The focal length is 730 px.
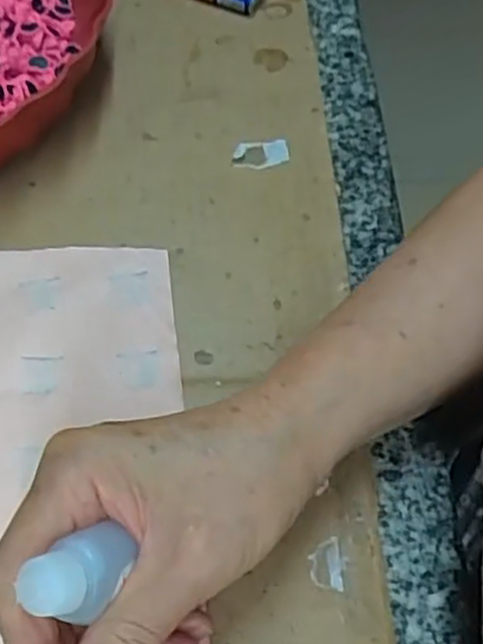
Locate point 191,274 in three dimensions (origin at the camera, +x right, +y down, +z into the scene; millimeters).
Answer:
(-24, -21, 351)

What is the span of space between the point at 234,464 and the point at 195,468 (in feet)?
0.040

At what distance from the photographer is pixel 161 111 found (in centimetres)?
41.1

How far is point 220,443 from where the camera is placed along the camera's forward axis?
0.728 ft

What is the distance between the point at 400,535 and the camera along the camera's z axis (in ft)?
0.957

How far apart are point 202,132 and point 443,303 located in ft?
0.596

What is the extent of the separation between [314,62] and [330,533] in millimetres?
283

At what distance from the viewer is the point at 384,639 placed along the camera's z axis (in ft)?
0.857

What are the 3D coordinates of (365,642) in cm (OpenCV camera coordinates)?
(4.4, 11.5, 26.0)

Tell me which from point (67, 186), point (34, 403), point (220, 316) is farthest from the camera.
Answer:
point (67, 186)

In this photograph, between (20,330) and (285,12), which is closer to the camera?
(20,330)

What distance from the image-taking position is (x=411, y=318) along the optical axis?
27.7 cm

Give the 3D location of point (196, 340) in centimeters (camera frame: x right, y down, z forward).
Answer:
(-2.1, 0.9, 32.8)

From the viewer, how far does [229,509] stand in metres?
0.215

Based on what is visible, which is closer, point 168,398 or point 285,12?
point 168,398

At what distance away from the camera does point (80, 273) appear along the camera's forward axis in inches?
13.58

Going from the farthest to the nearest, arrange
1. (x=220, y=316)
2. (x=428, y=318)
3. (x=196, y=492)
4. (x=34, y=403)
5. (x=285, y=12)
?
(x=285, y=12), (x=220, y=316), (x=34, y=403), (x=428, y=318), (x=196, y=492)

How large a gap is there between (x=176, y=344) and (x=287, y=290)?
0.060 metres

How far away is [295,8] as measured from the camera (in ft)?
1.565

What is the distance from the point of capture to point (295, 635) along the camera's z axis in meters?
0.259

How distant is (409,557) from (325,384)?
0.284 ft

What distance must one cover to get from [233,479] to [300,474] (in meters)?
0.024

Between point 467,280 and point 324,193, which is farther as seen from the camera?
point 324,193
